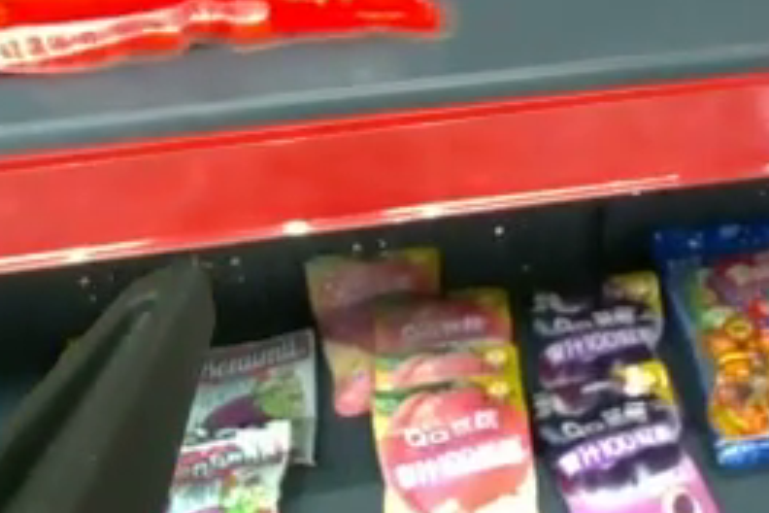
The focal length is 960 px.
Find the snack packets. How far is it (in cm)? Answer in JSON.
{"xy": [546, 429], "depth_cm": 73.7}
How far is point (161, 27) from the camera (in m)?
0.360
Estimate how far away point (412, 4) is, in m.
0.373
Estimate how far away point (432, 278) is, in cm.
81.6
